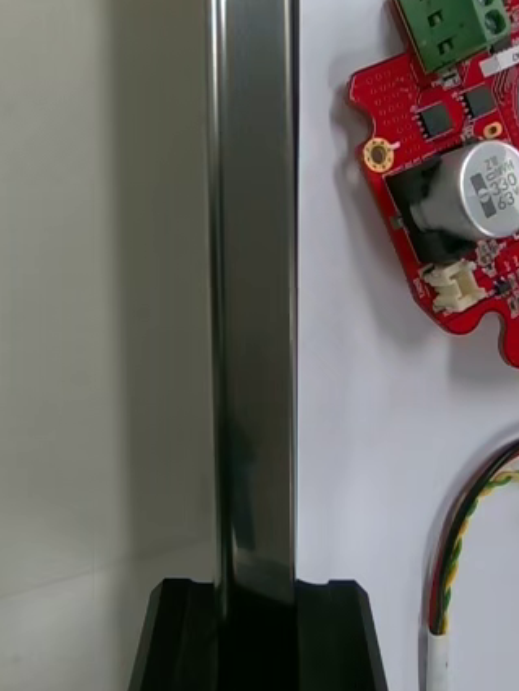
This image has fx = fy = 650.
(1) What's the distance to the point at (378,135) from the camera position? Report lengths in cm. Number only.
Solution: 11.5
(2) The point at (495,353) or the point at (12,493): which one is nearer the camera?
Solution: point at (12,493)
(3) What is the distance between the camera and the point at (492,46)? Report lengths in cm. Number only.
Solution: 12.1
